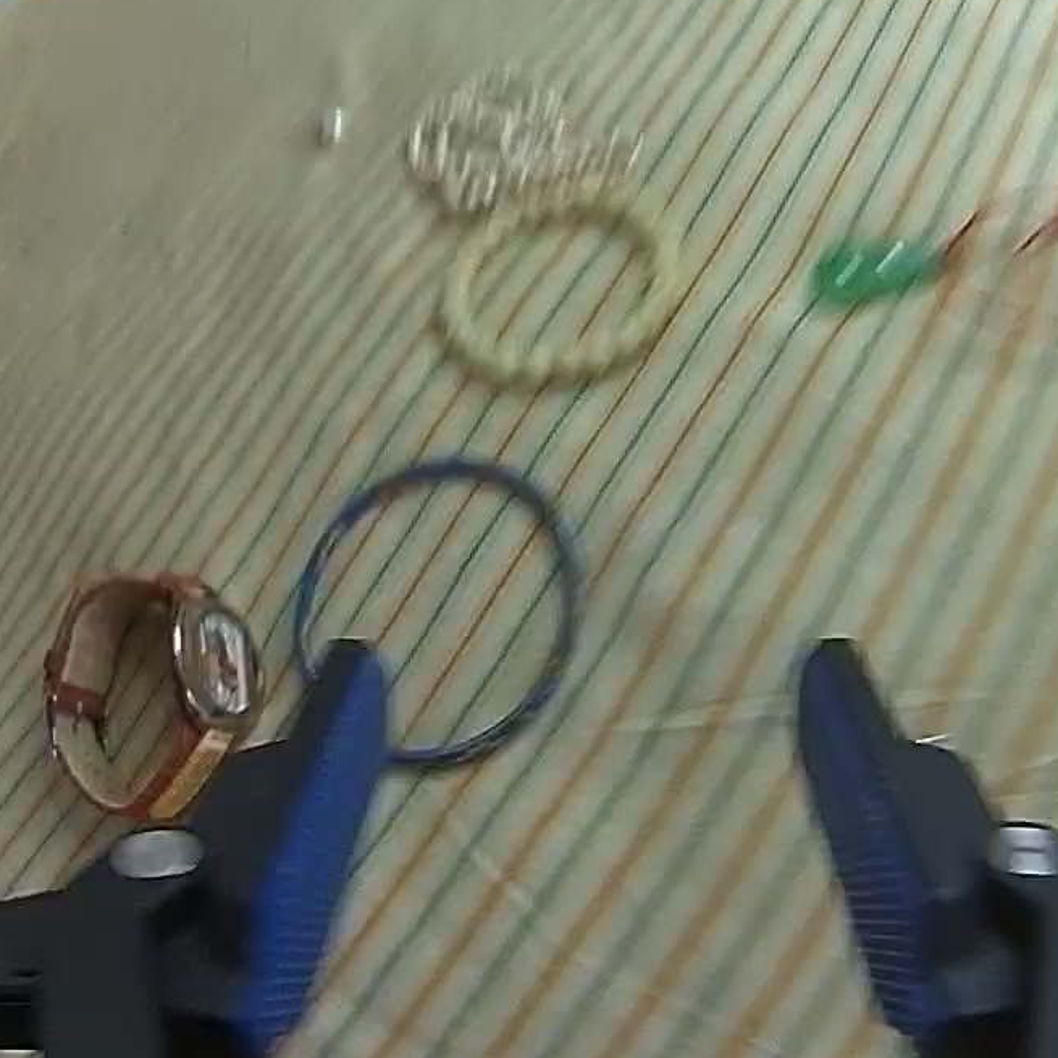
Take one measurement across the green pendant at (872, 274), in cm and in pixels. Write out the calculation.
True size: about 3.0 cm
Edge pixels: (811, 277), (940, 271)
Size in pixels = sqrt((940 - 811)^2 + (277 - 271)^2) = 129 px
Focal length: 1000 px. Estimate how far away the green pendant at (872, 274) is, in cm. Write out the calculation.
Distance from the camera = focal length * true size / size in pixels = 1000 * 3.0 / 129 = 23.3 cm
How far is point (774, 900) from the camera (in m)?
0.163
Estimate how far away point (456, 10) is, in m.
0.302
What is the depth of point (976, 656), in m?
0.172
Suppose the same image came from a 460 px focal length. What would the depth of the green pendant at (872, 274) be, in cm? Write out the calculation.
Distance from the camera = focal length * true size / size in pixels = 460 * 3.0 / 129 = 10.7 cm
